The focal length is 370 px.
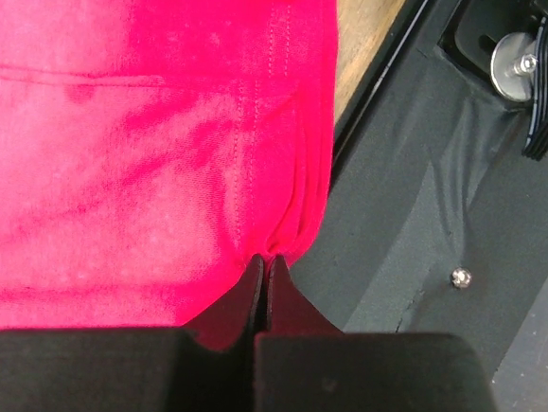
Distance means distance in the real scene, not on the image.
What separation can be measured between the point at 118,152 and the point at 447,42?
0.475 feet

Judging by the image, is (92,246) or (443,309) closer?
(92,246)

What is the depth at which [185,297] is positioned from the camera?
14.2cm

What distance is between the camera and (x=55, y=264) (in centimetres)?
13.6

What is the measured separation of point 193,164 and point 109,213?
36 millimetres

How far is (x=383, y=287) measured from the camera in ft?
0.535

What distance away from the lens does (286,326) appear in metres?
0.080

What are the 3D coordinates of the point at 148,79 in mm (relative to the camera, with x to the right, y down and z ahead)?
(-46, -47, 139)

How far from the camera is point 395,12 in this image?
15.8cm

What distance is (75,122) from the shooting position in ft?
0.448

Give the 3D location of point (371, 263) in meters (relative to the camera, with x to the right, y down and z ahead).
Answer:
(0.043, 0.025, 0.161)

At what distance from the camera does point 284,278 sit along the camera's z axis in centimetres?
11.6

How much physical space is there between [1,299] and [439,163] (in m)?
0.184

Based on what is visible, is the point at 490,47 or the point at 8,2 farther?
the point at 490,47

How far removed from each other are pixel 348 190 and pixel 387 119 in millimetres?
35

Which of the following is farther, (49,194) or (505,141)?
(505,141)

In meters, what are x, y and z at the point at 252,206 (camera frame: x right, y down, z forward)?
(-0.008, 0.000, 0.144)

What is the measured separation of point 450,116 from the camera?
0.541ft

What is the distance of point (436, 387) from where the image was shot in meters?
0.029

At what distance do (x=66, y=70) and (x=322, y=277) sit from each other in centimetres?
12.6

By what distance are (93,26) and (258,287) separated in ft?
0.360
